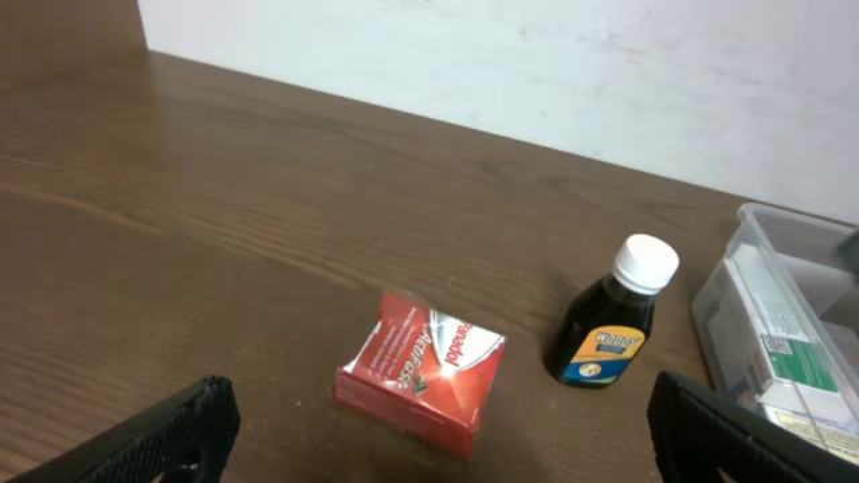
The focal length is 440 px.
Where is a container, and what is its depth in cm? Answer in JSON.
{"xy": [771, 307], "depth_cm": 29.8}
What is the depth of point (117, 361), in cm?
25.9
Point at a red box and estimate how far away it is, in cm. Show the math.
Location: (416, 380)
Edges: (362, 348), (485, 397)
Size in pixels = sqrt((485 - 362)^2 + (397 - 348)^2) = 132 px
True size: about 7.4 cm
Distance from the camera = focal length * true size / size in pixels = 440 * 7.4 / 132 = 24.7 cm
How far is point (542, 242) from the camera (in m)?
0.424
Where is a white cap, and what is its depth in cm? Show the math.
Location: (646, 260)
Edges: (618, 251), (670, 277)
Size in pixels = sqrt((670 - 618)^2 + (277 - 251)^2) = 58 px
True size: about 3.0 cm
Distance from the camera = focal length * true size / size in pixels = 440 * 3.0 / 58 = 22.8 cm
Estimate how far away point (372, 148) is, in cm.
52.0
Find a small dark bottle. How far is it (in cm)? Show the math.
Location: (604, 334)
Edges: (583, 293), (648, 336)
Size in pixels = sqrt((648 - 583)^2 + (336 - 293)^2) = 78 px
True size: about 4.5 cm
Distance from the camera = focal length * true size / size in pixels = 440 * 4.5 / 78 = 25.4 cm
